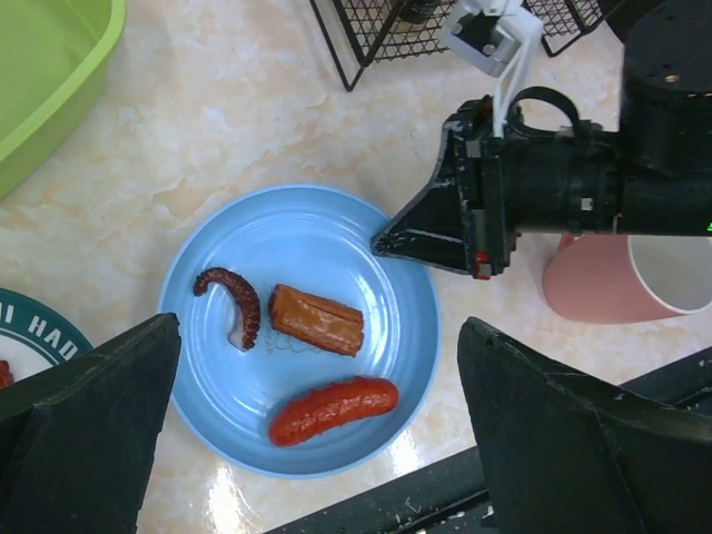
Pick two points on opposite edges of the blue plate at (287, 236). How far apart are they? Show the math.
Real size ≈ 19.7 cm
Edge pixels: (279, 187), (324, 474)
Apparent size = √((324 - 279)² + (474 - 187)²) = 291 px
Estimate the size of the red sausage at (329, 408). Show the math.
Real size ≈ 9.0 cm
Edge pixels: (269, 429), (395, 386)
Apparent size = √((395 - 269)² + (429 - 386)²) = 133 px
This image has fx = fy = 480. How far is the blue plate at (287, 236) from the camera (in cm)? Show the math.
Distance from the camera = focal length × real size / apparent size = 480 × 19.7 / 291 = 32.5 cm
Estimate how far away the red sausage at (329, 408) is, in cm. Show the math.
Distance from the camera = focal length × real size / apparent size = 480 × 9.0 / 133 = 32.5 cm
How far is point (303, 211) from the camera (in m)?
0.36
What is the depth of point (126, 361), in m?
0.11
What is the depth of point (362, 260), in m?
0.37
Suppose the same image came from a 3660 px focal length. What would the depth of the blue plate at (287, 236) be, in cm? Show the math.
Distance from the camera = focal length × real size / apparent size = 3660 × 19.7 / 291 = 247.8 cm
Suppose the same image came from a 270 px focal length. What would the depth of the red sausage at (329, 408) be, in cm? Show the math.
Distance from the camera = focal length × real size / apparent size = 270 × 9.0 / 133 = 18.3 cm
